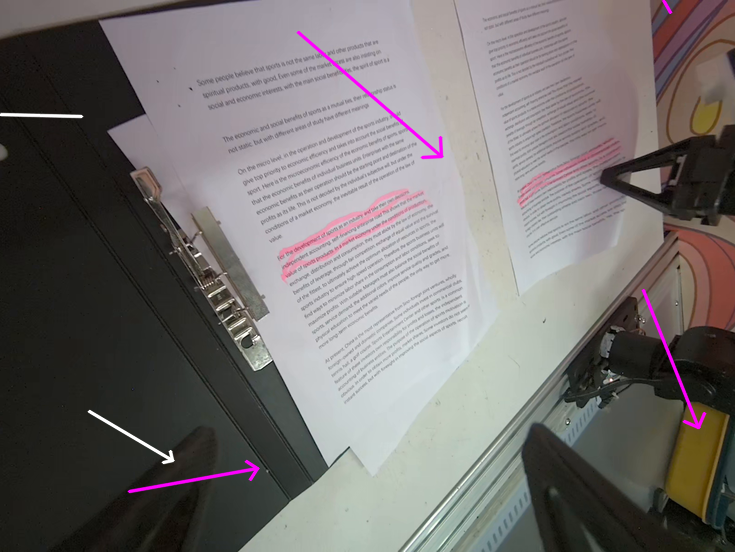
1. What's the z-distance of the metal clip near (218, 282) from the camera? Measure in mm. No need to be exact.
~196 mm
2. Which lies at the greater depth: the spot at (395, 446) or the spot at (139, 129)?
the spot at (395, 446)
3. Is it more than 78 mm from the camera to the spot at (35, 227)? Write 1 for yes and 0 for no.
1
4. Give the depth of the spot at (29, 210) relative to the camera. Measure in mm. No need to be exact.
~150 mm
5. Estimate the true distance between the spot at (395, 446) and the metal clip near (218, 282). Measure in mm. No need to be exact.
~209 mm
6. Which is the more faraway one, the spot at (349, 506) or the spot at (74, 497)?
the spot at (349, 506)
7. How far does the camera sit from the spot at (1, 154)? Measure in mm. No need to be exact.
~144 mm
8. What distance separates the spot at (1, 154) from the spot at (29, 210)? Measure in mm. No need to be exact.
~25 mm
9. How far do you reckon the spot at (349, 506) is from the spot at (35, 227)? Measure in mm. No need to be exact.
~287 mm
